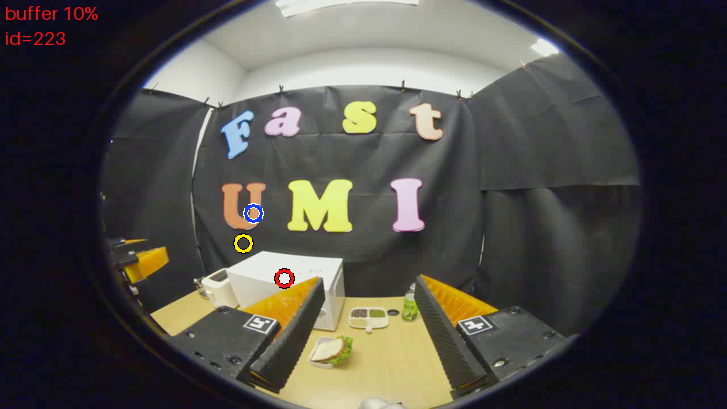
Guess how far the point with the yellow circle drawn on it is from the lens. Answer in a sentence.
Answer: Its depth is about 941 mm.
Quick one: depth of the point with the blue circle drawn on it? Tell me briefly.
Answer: Looks like 945 mm.
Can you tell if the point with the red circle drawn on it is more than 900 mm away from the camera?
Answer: no
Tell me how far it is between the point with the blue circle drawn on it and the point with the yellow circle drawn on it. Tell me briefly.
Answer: About 235 mm apart.
